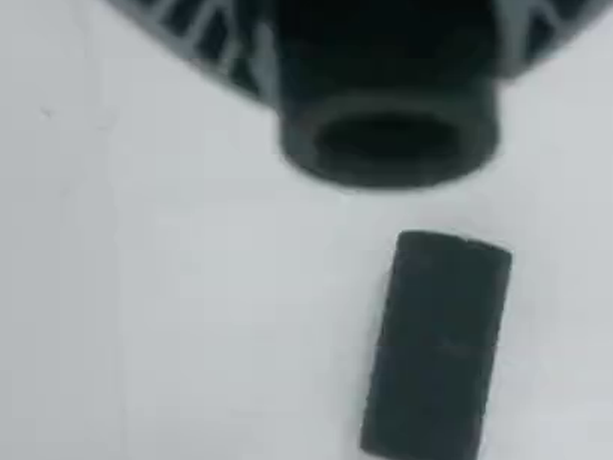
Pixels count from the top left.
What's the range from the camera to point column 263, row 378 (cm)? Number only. 24.1
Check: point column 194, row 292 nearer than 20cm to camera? No.
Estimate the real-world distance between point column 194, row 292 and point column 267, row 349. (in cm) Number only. 3.2
